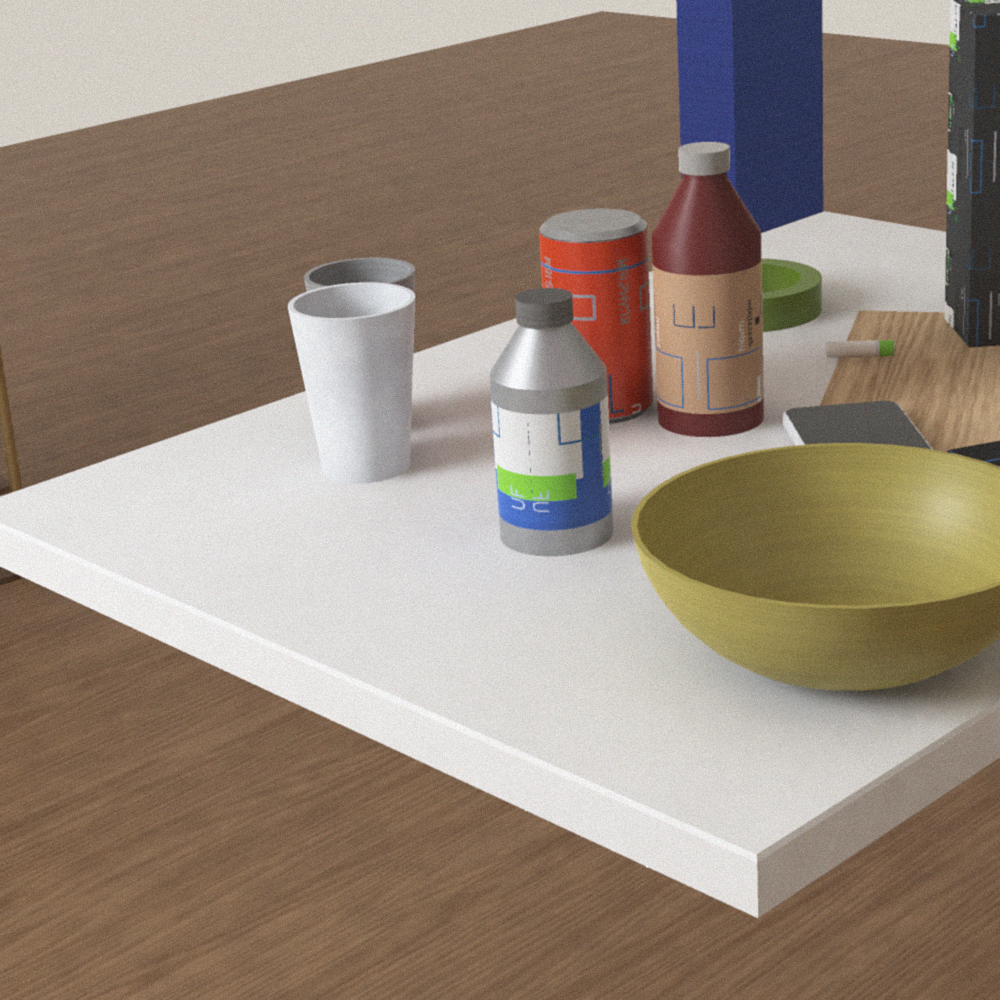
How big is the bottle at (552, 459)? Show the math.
Physical size ≈ 14.2 cm
Edge pixels: (542, 288), (559, 555)
Size in pixels = sqrt((559 - 542)^2 + (555 - 288)^2) = 268 px
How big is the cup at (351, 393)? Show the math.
Physical size ≈ 12.0 cm
Edge pixels: (351, 283), (351, 482)
Size in pixels = 482 - 283 = 199 px
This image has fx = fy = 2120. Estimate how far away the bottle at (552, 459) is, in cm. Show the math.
Distance from the camera = focal length * physical size / size in pixels = 2120 * 14.2 / 268 = 112.3 cm
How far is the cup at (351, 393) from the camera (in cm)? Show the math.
Distance from the camera = focal length * physical size / size in pixels = 2120 * 12.0 / 199 = 127.8 cm
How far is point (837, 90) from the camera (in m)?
5.953
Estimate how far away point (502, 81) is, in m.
6.377
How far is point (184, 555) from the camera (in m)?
1.162
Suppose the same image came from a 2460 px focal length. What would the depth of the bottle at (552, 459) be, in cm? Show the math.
Distance from the camera = focal length * physical size / size in pixels = 2460 * 14.2 / 268 = 130.3 cm
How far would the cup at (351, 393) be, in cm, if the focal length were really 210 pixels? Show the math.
Distance from the camera = focal length * physical size / size in pixels = 210 * 12.0 / 199 = 12.7 cm
